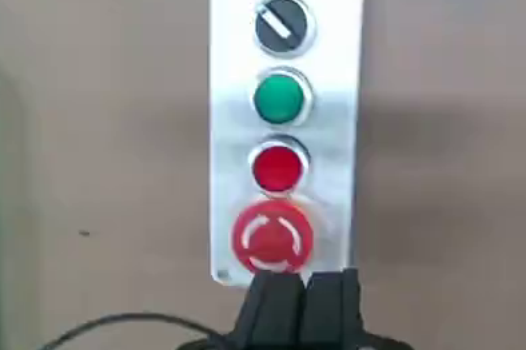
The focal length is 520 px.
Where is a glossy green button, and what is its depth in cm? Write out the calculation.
Pixel: (279, 96)
Opposite edges: (254, 98), (305, 98)
Size in the image = 305 - 254 = 51 px
True size ≈ 2.3 cm
Depth = focal length · true size / size in the image = 520 · 2.3 / 51 = 23.5 cm
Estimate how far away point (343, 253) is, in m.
0.264
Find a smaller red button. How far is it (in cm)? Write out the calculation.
Pixel: (277, 163)
Opposite edges: (251, 167), (305, 167)
Size in the image = 305 - 251 = 54 px
True size ≈ 2.5 cm
Depth = focal length · true size / size in the image = 520 · 2.5 / 54 = 24.1 cm
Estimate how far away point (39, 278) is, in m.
0.347
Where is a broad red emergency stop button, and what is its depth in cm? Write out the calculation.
Pixel: (274, 234)
Opposite edges: (232, 235), (313, 235)
Size in the image = 313 - 232 = 81 px
True size ≈ 3.7 cm
Depth = focal length · true size / size in the image = 520 · 3.7 / 81 = 23.8 cm
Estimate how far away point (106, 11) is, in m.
0.309
